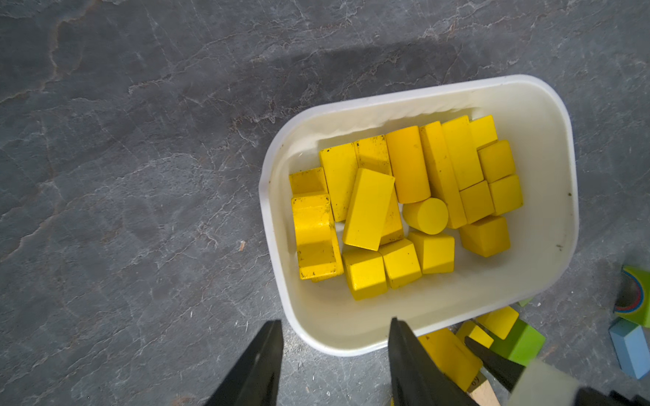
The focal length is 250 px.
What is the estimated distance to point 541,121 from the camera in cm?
19.8

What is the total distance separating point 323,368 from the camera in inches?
9.55

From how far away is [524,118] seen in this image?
0.674 feet

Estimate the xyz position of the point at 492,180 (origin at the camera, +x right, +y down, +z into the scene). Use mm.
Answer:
(152, -19, 218)

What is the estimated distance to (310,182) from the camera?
0.210 meters

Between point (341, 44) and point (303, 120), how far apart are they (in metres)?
0.110

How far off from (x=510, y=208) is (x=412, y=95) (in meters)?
0.145

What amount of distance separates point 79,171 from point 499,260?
0.369 metres

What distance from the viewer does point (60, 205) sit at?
199 mm

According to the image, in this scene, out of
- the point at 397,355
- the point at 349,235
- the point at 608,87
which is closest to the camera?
the point at 397,355

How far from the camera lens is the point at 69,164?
197 millimetres

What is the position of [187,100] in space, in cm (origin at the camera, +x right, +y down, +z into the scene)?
(-11.3, -7.9, 20.5)

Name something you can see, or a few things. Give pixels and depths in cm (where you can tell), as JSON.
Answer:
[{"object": "white bin", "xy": [551, 108], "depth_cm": 18.8}, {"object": "blue block", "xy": [631, 345]}]

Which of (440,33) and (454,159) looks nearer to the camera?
(454,159)

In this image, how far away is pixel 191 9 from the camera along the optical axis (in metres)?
0.200

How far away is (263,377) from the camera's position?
7.5cm

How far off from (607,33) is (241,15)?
15.48 inches

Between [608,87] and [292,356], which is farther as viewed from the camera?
[608,87]
